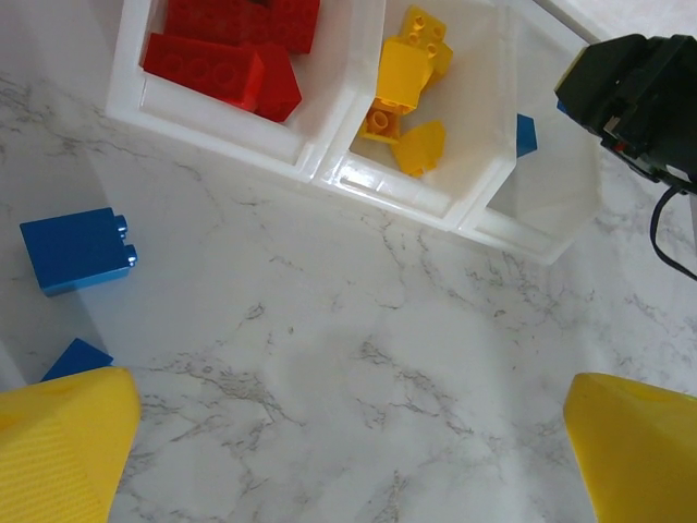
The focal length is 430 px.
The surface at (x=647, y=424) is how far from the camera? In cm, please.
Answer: 7.1 centimetres
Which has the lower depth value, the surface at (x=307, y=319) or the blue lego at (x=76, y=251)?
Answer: the blue lego at (x=76, y=251)
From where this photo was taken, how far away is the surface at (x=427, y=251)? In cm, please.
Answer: 35.2 centimetres
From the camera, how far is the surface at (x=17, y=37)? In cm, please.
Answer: 23.1 centimetres
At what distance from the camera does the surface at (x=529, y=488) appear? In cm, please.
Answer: 36.2 centimetres
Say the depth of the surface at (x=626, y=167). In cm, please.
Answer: 55.5 centimetres
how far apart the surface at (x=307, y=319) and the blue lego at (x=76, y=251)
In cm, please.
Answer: 14.1 centimetres
